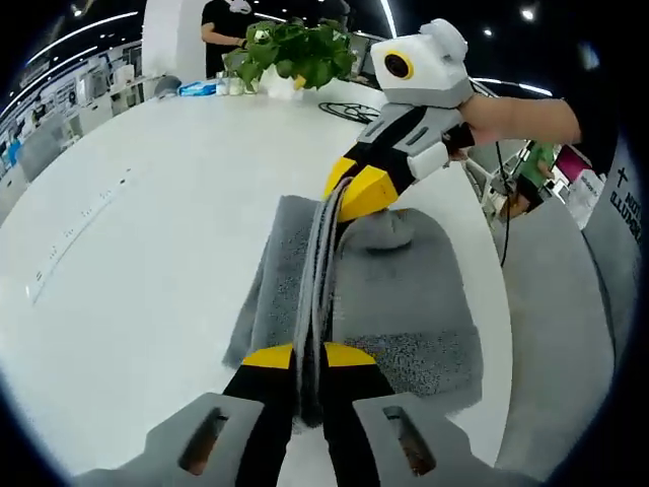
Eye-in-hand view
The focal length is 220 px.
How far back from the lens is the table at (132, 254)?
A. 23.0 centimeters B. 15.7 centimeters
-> B
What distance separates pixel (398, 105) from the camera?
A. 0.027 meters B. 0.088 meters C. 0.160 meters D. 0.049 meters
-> C
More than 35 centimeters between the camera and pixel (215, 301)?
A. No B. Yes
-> A
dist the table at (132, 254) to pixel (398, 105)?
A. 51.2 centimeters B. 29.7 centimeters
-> B
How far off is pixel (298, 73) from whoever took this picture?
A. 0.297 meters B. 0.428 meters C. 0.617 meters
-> B
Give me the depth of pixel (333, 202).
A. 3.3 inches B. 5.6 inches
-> B
